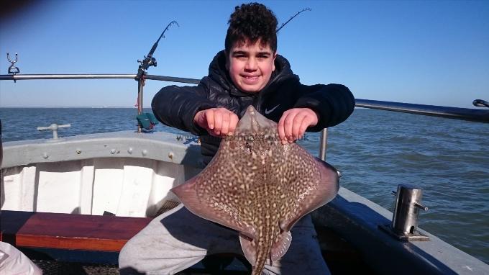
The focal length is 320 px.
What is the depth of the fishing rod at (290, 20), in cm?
301.2
